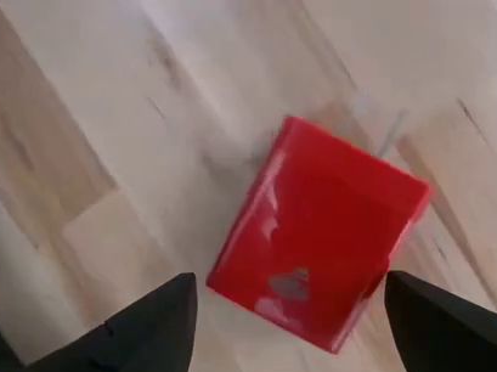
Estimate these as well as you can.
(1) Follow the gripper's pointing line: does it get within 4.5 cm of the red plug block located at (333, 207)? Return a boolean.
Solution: true
